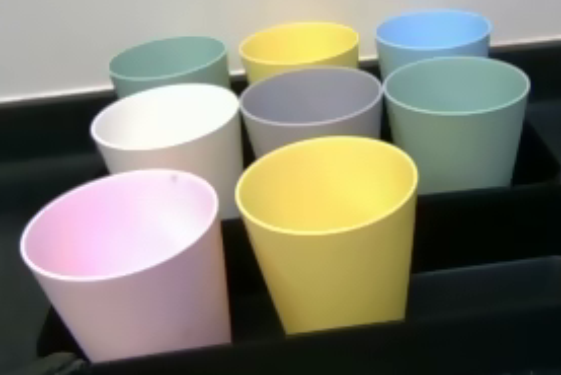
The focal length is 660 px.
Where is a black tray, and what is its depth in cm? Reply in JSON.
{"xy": [531, 262], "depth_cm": 35.4}
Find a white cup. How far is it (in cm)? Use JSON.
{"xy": [163, 128], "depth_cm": 37.6}
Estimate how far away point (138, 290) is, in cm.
23.8
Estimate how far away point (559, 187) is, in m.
0.334
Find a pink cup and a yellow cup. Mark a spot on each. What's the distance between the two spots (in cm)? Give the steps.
Pink cup: pixel (122, 244), depth ≈ 29.6 cm
Yellow cup: pixel (329, 189), depth ≈ 30.9 cm
Offset in the image plane ≈ 9.6 cm
Depth offset = 30.9 − 29.6 = 1.3 cm
Total distance = √(offset in the image plane² + depth offset²) = √(9.6² + 1.3²) = 9.7 cm
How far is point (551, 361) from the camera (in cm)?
29.0
